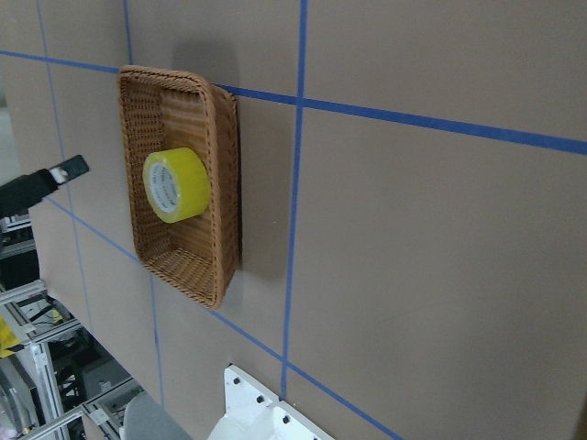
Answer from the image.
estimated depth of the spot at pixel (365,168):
46cm
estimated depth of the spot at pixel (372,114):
44cm
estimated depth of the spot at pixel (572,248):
34cm
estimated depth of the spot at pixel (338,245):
52cm
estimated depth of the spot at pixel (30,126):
120cm
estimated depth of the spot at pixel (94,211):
104cm
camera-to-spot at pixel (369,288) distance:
50cm
